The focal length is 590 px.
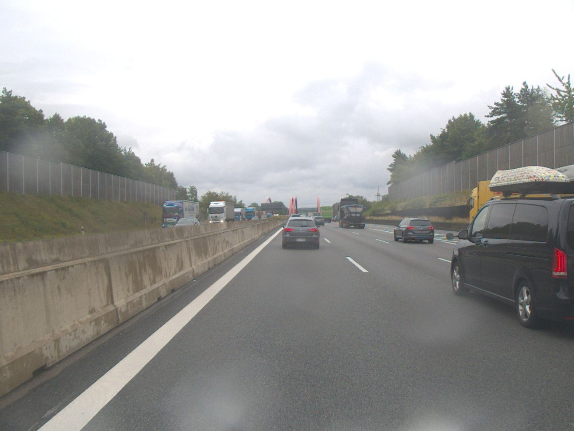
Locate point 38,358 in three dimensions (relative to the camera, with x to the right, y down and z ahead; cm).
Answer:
(-230, 126, 559)

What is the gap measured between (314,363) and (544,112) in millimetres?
66275

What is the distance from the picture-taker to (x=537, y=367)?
607cm

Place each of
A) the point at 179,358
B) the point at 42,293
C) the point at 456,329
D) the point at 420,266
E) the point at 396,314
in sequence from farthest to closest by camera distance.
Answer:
1. the point at 420,266
2. the point at 396,314
3. the point at 456,329
4. the point at 179,358
5. the point at 42,293

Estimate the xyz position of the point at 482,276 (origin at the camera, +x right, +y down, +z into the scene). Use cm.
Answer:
(346, 103, 1038)

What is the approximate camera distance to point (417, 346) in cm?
703

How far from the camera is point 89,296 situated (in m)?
7.25

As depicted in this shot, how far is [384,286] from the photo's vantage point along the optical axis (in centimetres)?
1306

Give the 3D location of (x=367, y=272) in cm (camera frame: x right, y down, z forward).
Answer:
(220, 149, 1627)

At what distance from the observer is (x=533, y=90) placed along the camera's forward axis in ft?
242

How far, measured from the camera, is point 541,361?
6.42 metres

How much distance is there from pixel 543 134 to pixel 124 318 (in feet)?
189

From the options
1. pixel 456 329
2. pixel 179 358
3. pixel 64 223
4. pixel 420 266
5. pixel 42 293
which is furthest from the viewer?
pixel 64 223

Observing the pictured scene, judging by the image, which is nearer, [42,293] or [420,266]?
[42,293]

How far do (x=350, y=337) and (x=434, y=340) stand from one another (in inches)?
41.6

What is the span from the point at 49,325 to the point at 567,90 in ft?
197

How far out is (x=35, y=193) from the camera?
78670 millimetres

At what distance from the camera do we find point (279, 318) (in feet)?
29.0

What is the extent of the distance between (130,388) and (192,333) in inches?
90.2

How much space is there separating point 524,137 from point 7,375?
76769 mm

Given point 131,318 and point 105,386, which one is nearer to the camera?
point 105,386

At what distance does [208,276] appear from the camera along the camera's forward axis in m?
14.9
